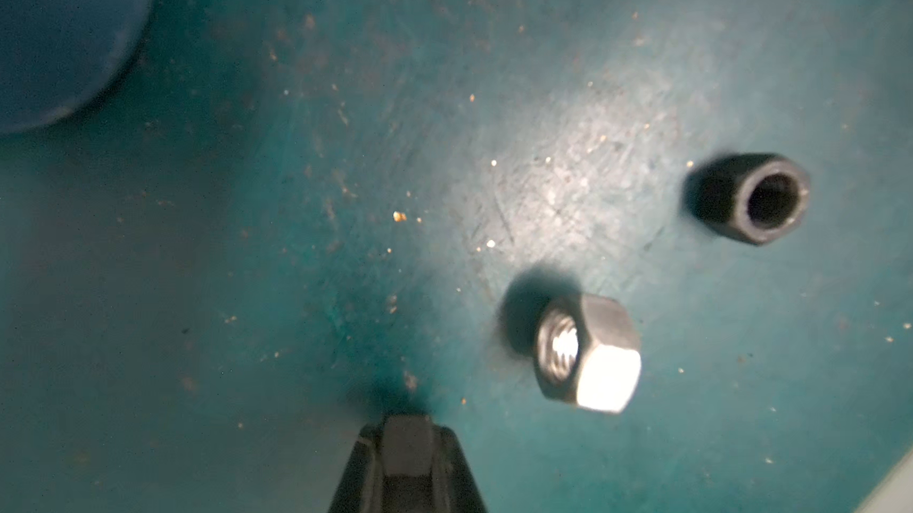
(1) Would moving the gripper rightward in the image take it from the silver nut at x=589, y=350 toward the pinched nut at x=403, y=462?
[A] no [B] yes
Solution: A
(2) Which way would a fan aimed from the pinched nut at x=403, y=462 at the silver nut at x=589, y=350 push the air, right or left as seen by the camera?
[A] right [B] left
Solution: A
